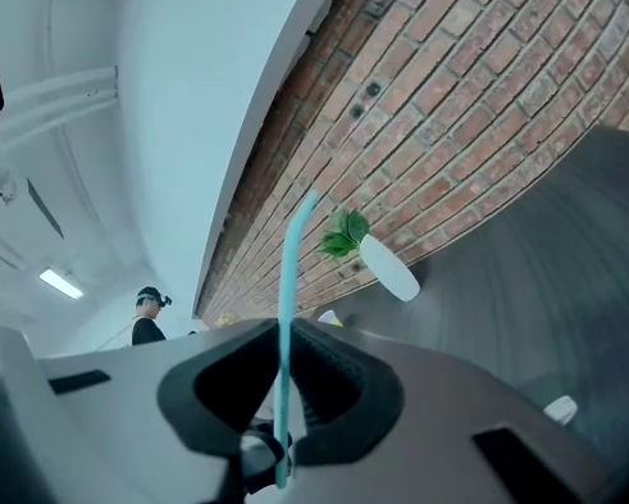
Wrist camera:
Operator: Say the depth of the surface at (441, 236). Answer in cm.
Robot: Looks like 52.5 centimetres.
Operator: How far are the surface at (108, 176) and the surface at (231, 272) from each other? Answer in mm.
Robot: Somewhere around 1829 millimetres.
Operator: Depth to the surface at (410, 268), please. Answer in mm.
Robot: Its depth is about 605 millimetres.
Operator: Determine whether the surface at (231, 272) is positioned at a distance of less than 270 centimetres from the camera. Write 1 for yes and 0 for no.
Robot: 1
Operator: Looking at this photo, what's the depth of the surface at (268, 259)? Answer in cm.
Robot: Somewhere near 101.7 centimetres.
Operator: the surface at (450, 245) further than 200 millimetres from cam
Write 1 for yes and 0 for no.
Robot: 1
